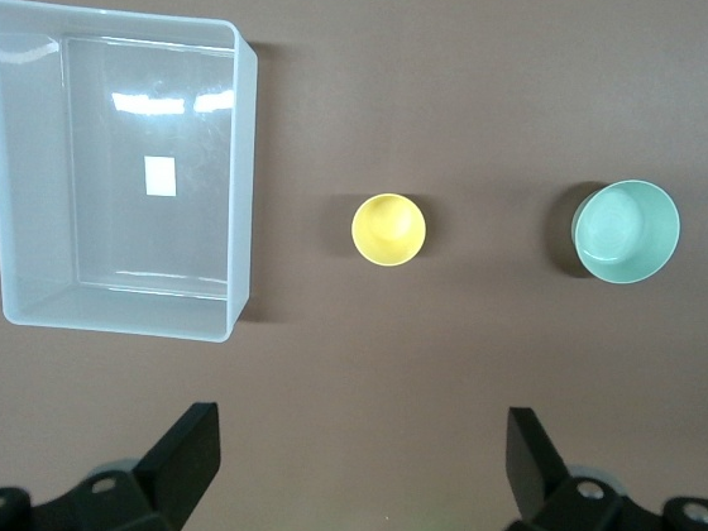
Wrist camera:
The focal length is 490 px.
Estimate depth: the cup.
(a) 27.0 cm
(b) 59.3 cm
b
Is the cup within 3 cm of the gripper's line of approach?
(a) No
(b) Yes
a
